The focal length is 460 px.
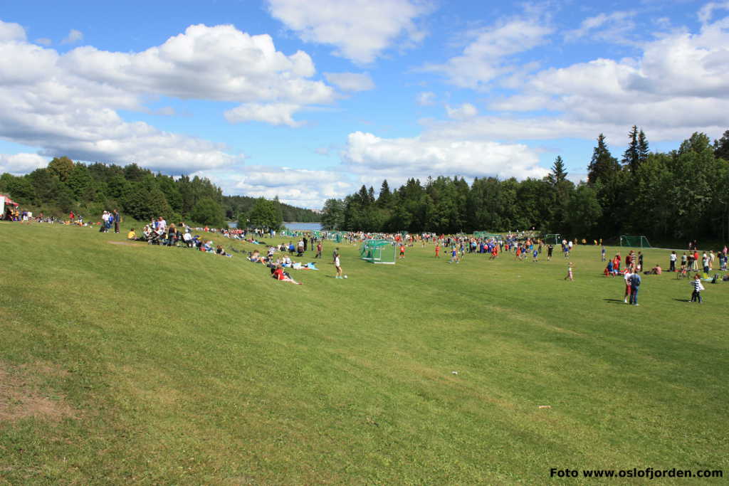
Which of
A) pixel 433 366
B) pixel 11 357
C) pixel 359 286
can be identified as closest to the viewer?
pixel 11 357

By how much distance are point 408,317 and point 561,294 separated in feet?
38.0

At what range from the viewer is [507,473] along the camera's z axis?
291 inches

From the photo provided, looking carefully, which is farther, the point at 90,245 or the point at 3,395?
the point at 90,245

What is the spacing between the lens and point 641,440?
9.03 metres

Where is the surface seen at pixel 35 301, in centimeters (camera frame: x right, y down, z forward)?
(-774, 137, 1075)

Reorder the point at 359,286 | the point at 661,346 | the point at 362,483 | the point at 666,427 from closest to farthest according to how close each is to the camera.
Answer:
1. the point at 362,483
2. the point at 666,427
3. the point at 661,346
4. the point at 359,286

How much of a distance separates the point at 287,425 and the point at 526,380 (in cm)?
730

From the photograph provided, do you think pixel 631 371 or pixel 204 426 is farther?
pixel 631 371

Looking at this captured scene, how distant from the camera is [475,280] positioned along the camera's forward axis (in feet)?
104

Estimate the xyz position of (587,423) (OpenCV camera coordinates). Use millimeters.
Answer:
(4724, 3828, 9680)

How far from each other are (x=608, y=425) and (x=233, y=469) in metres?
7.75

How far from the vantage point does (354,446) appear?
7.44 meters

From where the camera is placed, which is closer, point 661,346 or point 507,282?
point 661,346

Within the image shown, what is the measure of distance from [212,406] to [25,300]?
618cm

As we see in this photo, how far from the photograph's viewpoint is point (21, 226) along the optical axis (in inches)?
835

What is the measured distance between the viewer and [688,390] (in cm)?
1150

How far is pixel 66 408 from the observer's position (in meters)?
6.70

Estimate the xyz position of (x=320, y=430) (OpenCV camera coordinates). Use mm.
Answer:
(-756, 3183, 7773)

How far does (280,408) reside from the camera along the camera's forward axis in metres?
8.30

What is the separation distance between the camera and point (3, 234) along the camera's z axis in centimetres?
1753

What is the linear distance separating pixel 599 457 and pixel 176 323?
10.1 metres

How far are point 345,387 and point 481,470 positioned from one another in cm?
353
